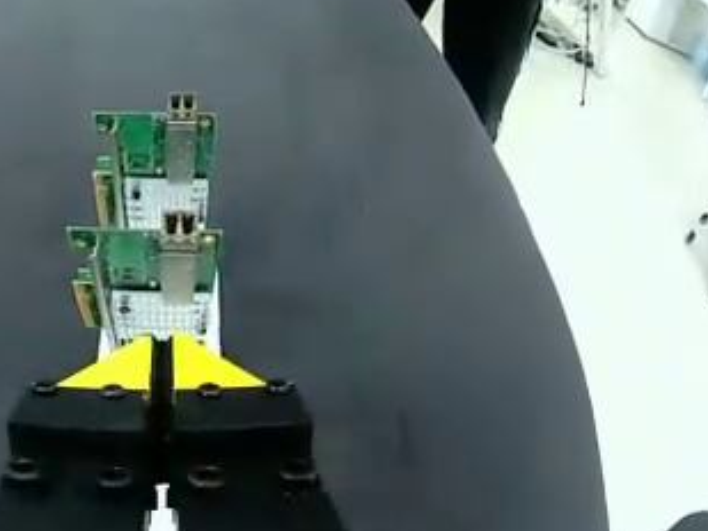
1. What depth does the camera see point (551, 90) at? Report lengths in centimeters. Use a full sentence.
Along the camera's viewing axis, point (551, 90) is 234.2 cm out.
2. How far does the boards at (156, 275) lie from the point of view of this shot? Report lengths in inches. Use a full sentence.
Measured from the camera, the boards at (156, 275) is 7.3 in away.
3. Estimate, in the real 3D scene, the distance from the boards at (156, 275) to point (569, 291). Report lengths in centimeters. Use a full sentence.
The actual distance between the boards at (156, 275) and point (569, 291) is close to 161.1 cm.
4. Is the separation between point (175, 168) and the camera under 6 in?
No.
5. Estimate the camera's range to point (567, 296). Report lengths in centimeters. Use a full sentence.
The z-distance from the camera to point (567, 296) is 154.5 cm.
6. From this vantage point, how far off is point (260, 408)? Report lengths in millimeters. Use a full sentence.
The camera sees point (260, 408) at a depth of 84 mm.
